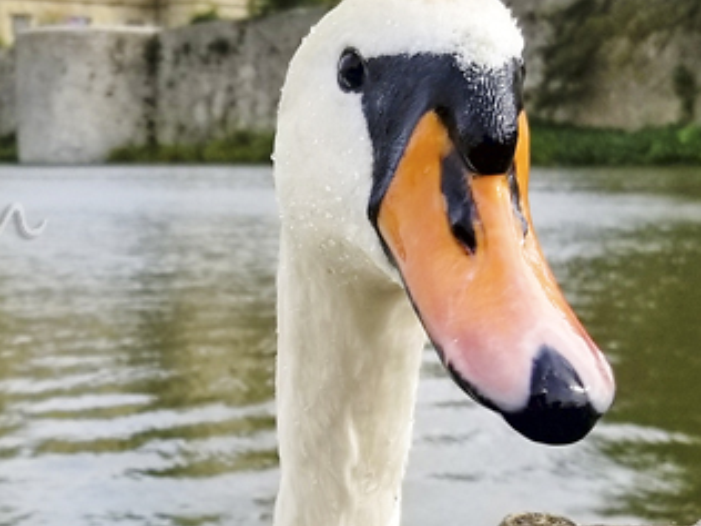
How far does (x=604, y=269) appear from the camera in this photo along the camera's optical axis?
35.4ft

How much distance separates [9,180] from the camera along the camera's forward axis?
29304 mm

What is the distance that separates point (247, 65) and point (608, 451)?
3101 cm

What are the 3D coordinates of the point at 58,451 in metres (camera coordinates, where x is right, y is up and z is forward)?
(-1.15, -0.74, 5.62)

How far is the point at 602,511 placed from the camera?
16.3 feet

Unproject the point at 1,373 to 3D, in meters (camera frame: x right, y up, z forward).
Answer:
(-1.79, -0.57, 7.27)

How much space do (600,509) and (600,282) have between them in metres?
5.18

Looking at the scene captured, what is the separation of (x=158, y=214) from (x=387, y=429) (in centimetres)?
1636

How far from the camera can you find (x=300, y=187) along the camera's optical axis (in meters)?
2.23

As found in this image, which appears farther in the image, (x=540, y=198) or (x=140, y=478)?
(x=540, y=198)

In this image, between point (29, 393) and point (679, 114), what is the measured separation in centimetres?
2196

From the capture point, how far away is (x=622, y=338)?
26.5ft

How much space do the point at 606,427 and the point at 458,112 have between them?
448 centimetres

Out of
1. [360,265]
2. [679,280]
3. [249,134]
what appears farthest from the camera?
[249,134]

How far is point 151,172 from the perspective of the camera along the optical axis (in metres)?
32.9

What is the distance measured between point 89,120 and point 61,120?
2.55ft

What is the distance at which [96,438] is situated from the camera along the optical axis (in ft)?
19.2

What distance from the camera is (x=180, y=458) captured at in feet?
18.2

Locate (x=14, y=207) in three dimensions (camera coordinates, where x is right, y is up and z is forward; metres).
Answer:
(-4.78, 0.79, 20.25)

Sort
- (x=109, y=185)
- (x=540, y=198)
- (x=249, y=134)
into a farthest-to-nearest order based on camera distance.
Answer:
(x=249, y=134), (x=109, y=185), (x=540, y=198)

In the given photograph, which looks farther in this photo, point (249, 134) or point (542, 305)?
point (249, 134)

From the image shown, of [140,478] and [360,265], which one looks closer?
[360,265]

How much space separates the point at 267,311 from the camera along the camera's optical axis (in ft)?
30.7
